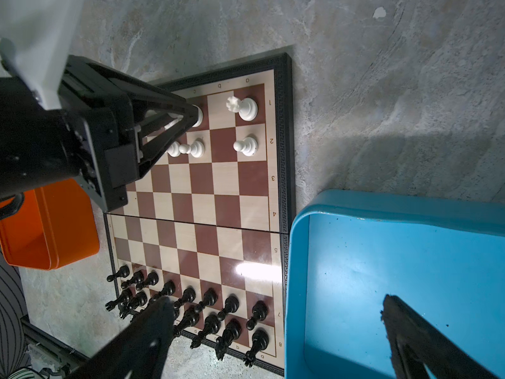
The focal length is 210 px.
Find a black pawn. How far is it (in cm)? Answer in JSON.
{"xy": [258, 311], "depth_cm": 21.0}
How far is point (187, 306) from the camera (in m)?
0.262
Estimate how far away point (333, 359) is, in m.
0.207
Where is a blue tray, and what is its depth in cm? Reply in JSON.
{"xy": [475, 262], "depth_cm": 15.2}
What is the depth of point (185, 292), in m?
0.251
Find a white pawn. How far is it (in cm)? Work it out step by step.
Pixel: (246, 105)
Edges: (229, 97), (256, 115)
Size in pixels = √((256 - 229)² + (115 - 97)²) = 32 px
Physical size ≈ 2.8 cm
Depth = focal length · physical size / size in pixels = 210 · 2.8 / 32 = 18.4 cm
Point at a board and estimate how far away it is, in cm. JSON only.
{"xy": [199, 228], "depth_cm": 23.6}
